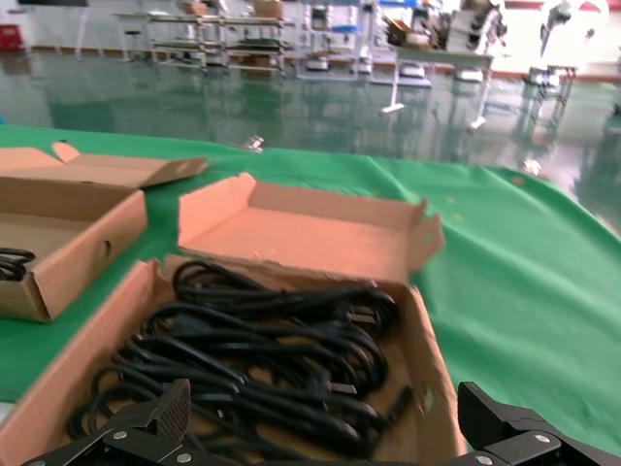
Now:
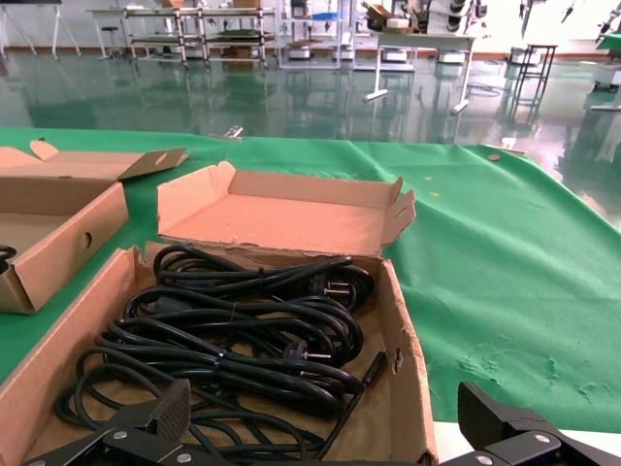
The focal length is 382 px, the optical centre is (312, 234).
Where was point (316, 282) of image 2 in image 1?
[340, 306]
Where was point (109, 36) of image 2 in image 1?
[131, 40]
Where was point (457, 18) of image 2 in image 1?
[477, 37]
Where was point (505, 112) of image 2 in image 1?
[521, 131]
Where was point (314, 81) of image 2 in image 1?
[331, 92]
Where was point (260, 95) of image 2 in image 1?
[276, 104]
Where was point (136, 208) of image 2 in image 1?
[155, 216]
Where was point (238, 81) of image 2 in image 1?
[255, 88]
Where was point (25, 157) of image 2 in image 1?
[47, 159]
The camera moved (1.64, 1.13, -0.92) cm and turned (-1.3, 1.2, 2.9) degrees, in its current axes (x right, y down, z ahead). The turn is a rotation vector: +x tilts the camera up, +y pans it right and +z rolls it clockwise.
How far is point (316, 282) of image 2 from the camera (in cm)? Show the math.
Same point in image 1: (340, 306)
Lens distortion: small
Without the rotation = (340, 306) rotated by (1.3, -1.2, -2.9) degrees = (335, 296)
Shift in x = 335 - 316 = 19 px
Pixels from centre = 335 - 312 = 23 px
Depth = (focal length * move right - pixels from centre * move ahead) / shift = (382 * 1.64 - 23 * (-0.92)) / 19 = (626.48 - (-21.16)) / 19 = 647.64 / 19 = 34.1 cm
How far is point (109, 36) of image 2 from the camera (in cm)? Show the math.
Same point in image 1: (131, 40)
Lens distortion: small
Without the rotation = (131, 40) rotated by (1.3, -1.2, -2.9) degrees = (109, 37)
Shift in y = 37 - 36 = 1 px, too small to triangulate
Depth by eye: about 441.2 cm
